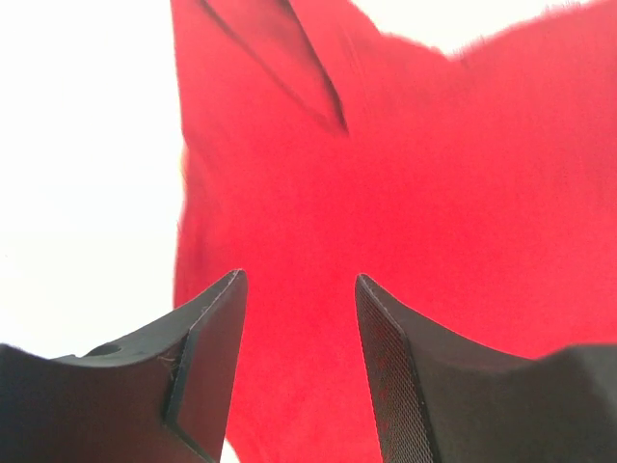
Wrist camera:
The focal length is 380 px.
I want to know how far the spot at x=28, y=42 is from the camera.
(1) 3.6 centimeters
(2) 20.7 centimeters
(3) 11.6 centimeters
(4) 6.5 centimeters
(2)
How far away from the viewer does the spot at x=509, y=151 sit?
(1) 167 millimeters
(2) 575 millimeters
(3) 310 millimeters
(3)
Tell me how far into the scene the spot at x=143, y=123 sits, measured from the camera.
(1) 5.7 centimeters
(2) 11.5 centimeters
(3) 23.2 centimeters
(3)
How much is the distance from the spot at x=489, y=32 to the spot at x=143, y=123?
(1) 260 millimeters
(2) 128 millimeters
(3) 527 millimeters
(1)
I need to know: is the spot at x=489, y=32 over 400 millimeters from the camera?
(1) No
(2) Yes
(1)
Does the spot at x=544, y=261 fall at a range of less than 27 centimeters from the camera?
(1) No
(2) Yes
(1)
